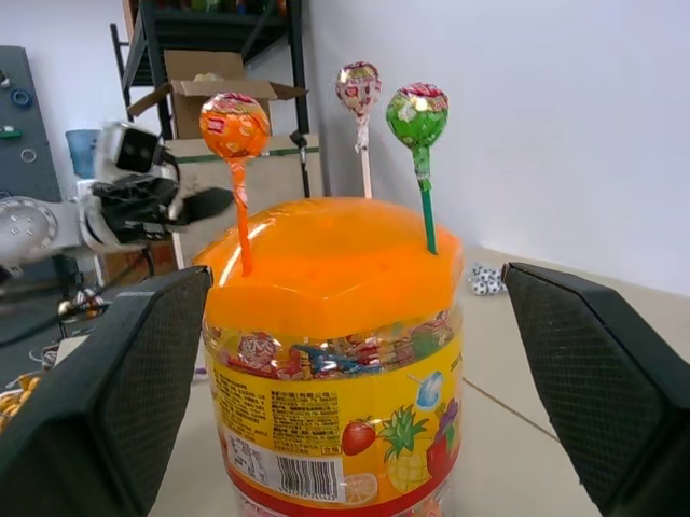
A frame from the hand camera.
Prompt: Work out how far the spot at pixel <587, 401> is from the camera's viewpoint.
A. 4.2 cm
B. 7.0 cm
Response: B

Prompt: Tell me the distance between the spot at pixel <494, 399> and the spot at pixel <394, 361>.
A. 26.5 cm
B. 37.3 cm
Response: A

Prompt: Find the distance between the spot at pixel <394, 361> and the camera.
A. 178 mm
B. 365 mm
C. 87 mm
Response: A

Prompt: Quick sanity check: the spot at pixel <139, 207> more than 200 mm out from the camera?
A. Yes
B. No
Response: A

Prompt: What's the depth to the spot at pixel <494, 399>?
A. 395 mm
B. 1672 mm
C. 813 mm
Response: A

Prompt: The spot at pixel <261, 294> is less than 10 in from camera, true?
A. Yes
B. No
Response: A

